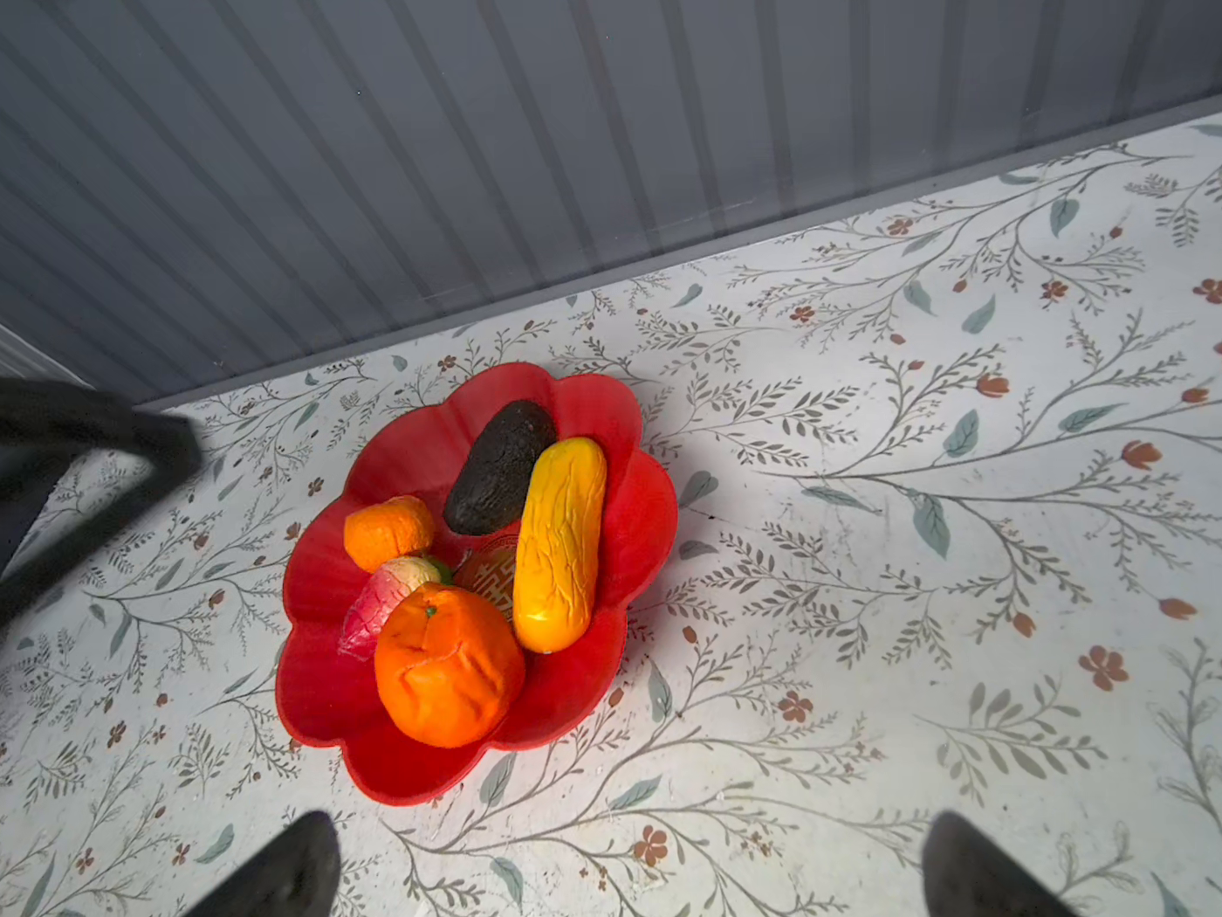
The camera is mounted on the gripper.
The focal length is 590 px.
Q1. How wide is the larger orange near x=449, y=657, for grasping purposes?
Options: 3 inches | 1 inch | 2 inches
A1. 3 inches

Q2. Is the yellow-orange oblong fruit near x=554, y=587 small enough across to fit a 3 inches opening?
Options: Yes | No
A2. Yes

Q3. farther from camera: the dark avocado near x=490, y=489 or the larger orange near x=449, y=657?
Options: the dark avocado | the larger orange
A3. the dark avocado

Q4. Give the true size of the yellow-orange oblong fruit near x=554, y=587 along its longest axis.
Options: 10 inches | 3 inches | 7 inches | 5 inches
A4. 5 inches

